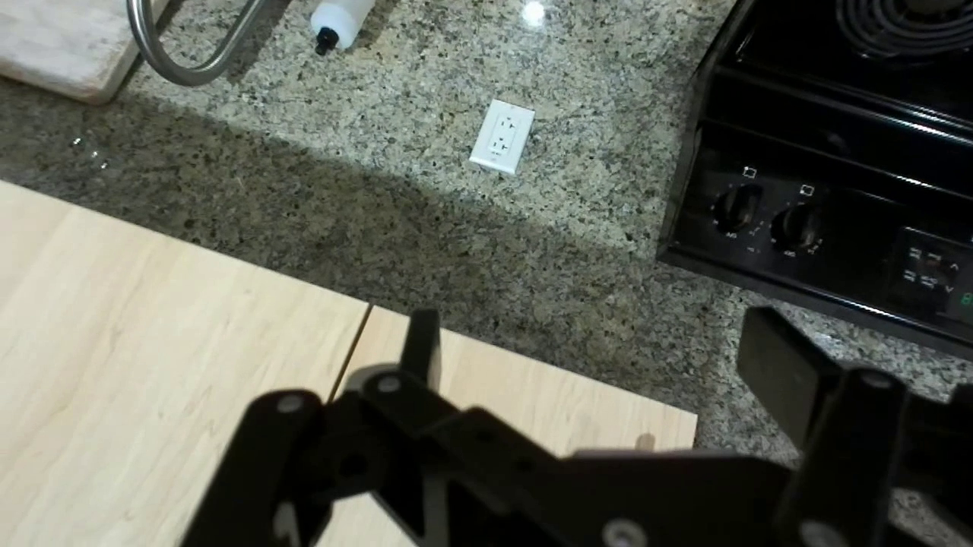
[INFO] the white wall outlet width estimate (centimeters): 6.8
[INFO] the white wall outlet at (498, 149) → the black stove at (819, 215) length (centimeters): 42.4
